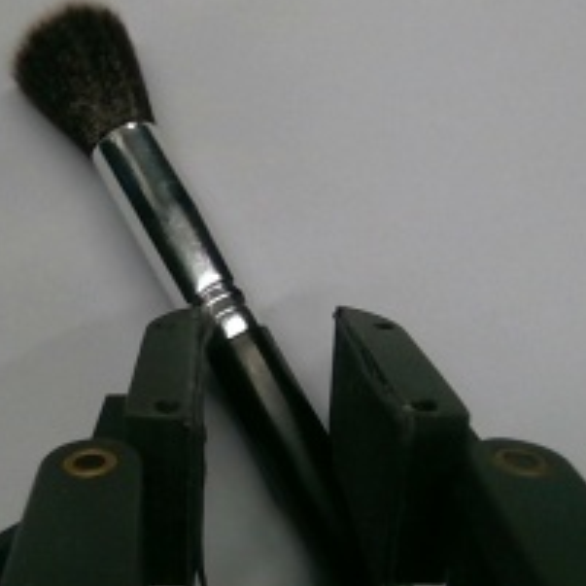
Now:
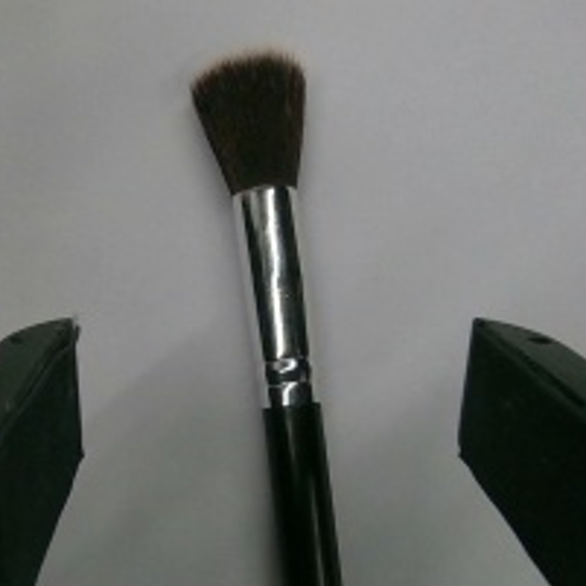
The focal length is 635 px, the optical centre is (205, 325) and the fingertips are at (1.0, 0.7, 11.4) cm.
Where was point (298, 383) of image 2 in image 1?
[236, 308]
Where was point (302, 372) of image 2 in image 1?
[235, 297]
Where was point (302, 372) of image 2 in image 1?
[235, 297]
